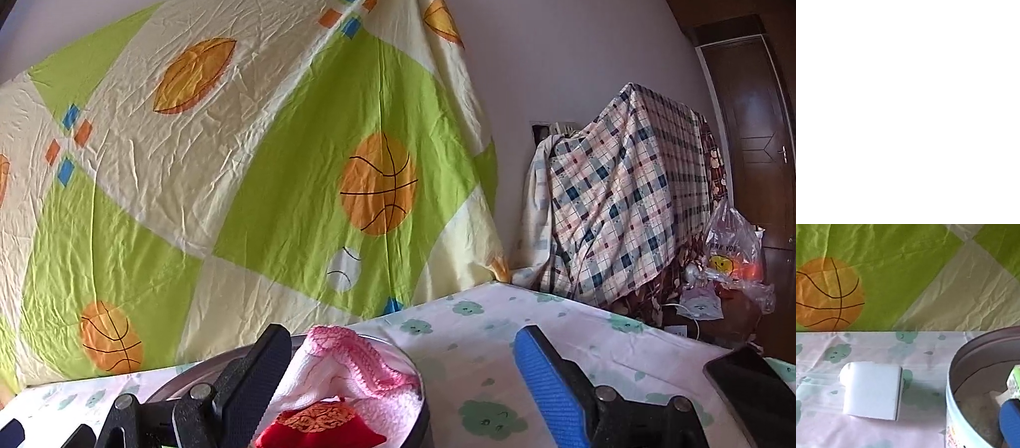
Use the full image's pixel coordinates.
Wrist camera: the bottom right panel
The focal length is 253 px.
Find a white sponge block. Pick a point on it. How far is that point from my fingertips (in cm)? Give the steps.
Where the fingertips would meet: at (893, 394), depth ≈ 13.1 cm
White sponge block: at (873, 389), depth ≈ 24.8 cm
Forward = object depth − fingertip depth = 24.8 − 13.1 = 11.7 cm
Right of the fingertips ≈ -2.1 cm
Down from the fingertips ≈ 2.6 cm
Straight-line distance = √(forward² + right² + down²) = √(11.7² + (-2.1)² + 2.6²) = 12.2 cm
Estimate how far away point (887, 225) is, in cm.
37.8
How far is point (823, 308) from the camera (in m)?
0.449
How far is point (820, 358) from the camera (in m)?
0.402
